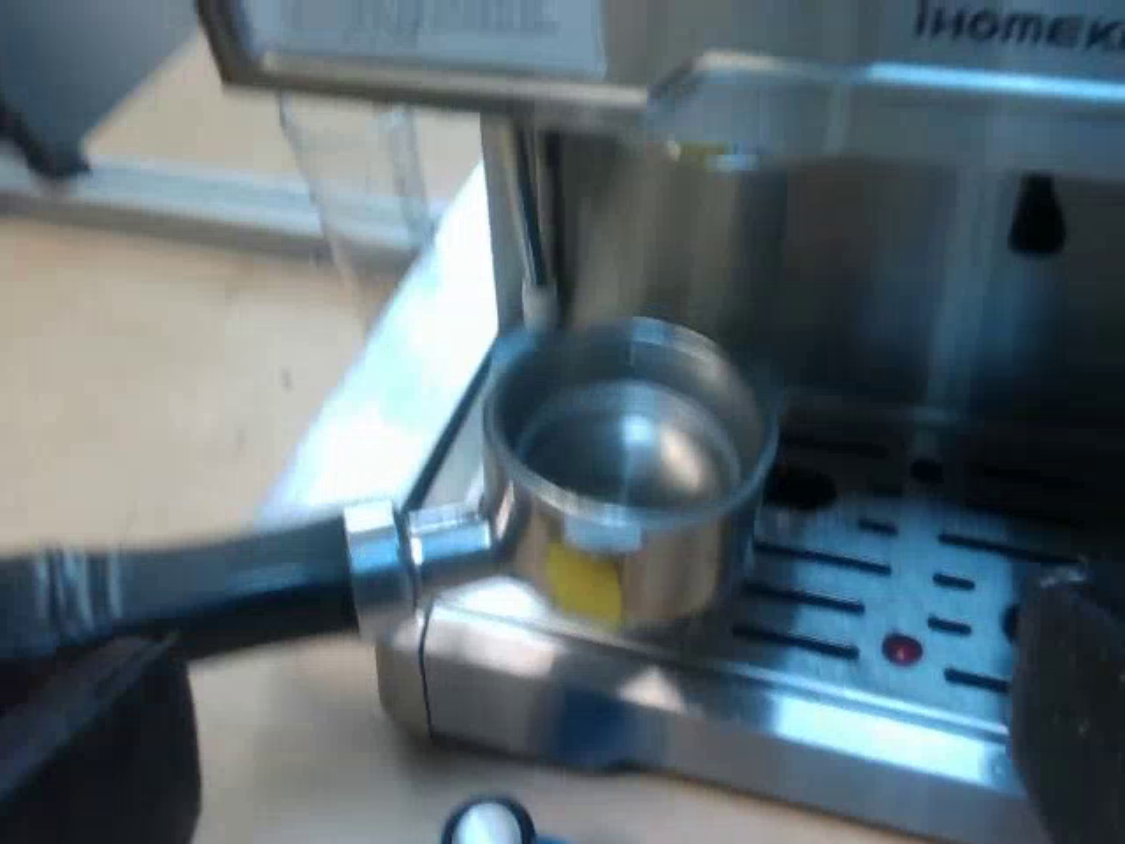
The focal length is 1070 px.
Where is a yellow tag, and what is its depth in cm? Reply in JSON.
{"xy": [584, 581], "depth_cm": 22.7}
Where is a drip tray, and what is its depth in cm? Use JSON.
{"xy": [846, 686], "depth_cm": 30.4}
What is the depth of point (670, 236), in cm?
35.1
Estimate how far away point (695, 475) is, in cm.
25.3
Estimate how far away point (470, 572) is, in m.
0.24
